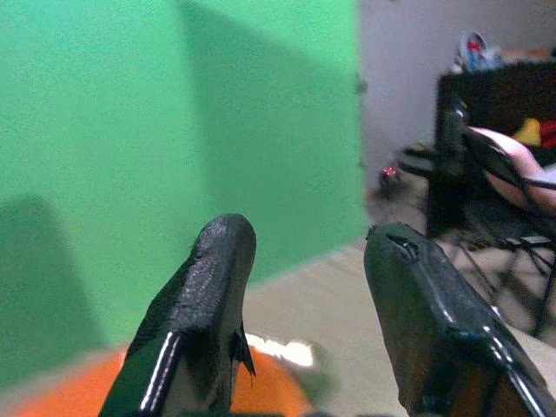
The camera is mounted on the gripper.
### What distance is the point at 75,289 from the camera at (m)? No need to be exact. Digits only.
0.37

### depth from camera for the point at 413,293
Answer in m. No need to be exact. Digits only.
0.07

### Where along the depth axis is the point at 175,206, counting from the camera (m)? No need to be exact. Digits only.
0.40

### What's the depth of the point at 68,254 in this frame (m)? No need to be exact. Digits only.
0.36

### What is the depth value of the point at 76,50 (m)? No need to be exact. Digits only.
0.32

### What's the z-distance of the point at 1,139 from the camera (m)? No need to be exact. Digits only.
0.31

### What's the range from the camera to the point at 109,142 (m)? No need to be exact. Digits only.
0.35

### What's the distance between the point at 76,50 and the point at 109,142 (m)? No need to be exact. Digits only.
0.09

